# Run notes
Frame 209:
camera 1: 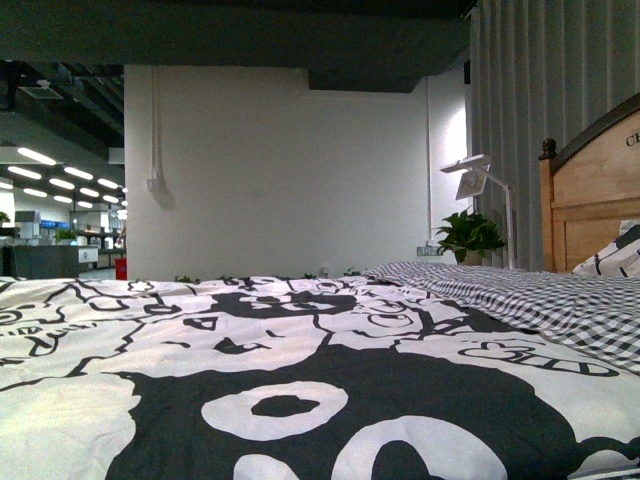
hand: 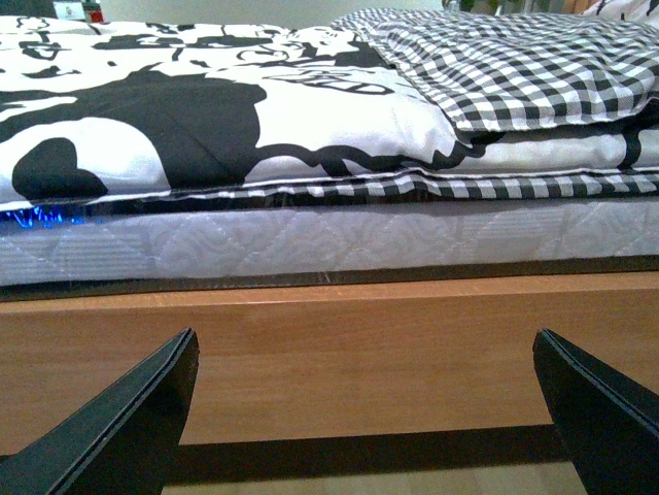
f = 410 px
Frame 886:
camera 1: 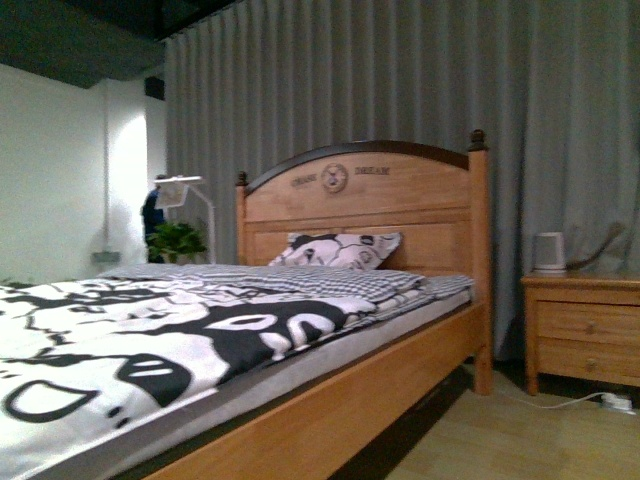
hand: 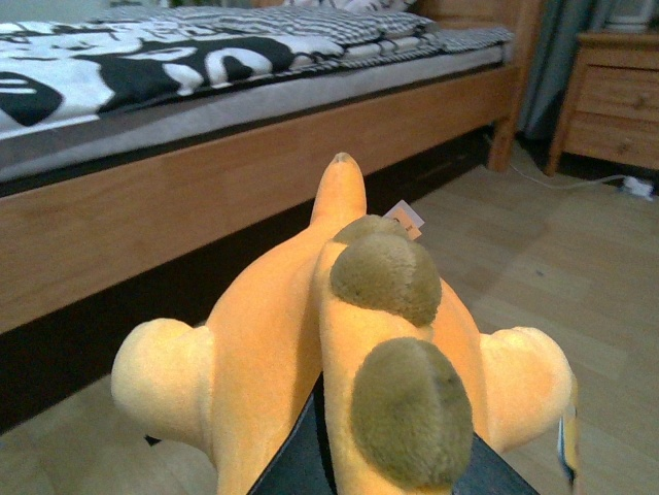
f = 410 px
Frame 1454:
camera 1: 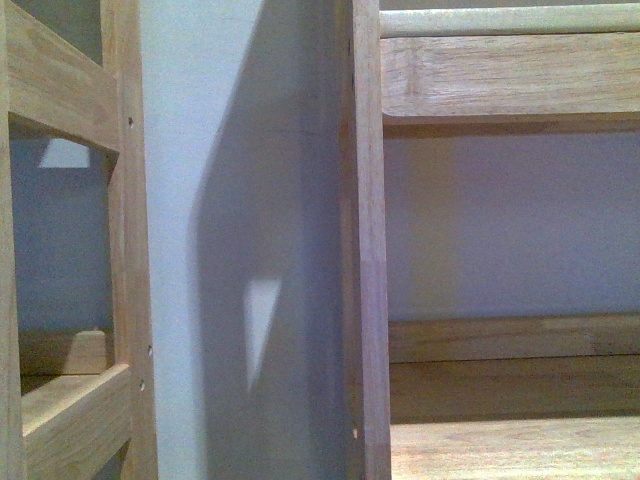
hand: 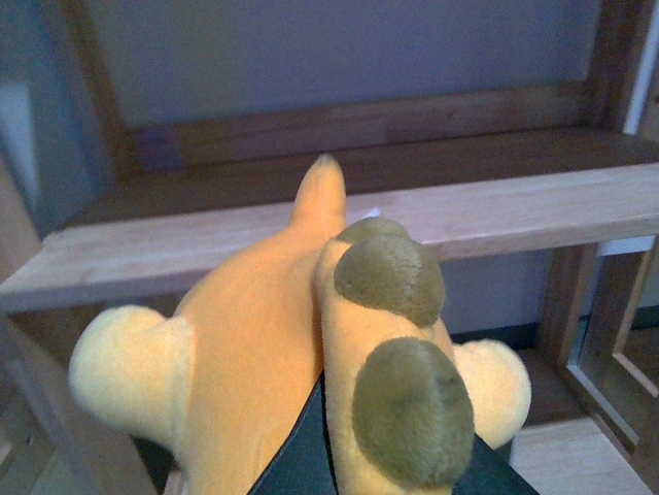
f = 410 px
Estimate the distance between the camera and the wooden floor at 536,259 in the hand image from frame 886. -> 116.7 centimetres
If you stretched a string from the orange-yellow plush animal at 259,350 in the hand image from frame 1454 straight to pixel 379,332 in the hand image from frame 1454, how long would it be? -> 4.9 centimetres
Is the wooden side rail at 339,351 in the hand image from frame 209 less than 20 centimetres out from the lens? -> Nope
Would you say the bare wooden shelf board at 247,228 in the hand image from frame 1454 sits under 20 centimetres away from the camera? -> Nope
